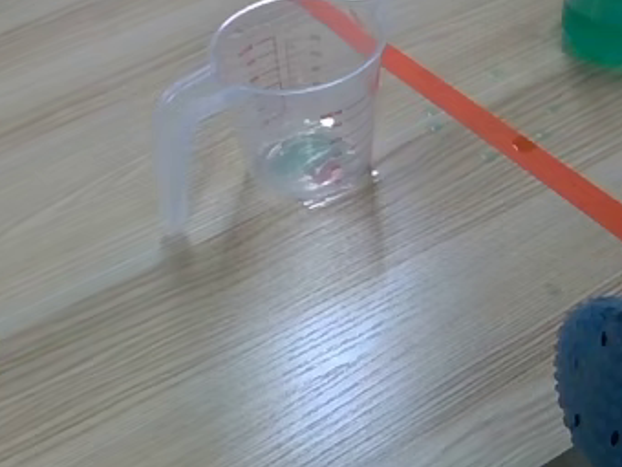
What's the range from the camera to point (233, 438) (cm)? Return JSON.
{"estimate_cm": 31.8}
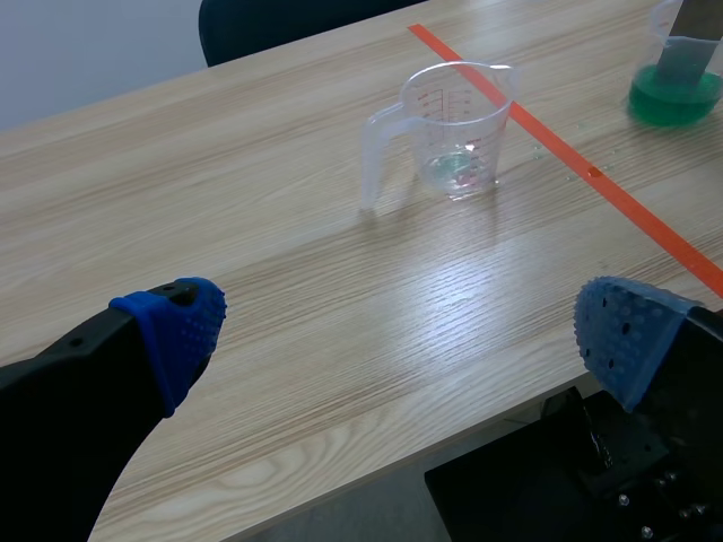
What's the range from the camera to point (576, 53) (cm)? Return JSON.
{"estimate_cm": 53.2}
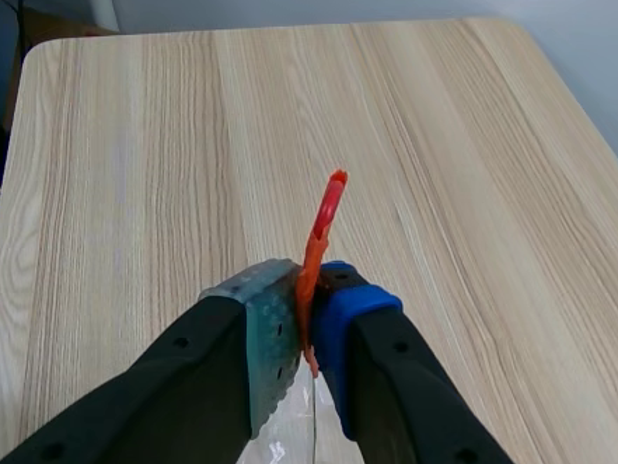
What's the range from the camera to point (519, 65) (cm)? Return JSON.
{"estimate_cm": 64.8}
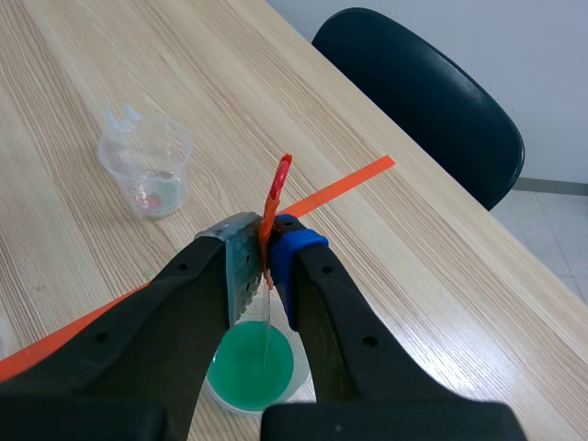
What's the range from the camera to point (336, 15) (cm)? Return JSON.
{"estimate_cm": 63.5}
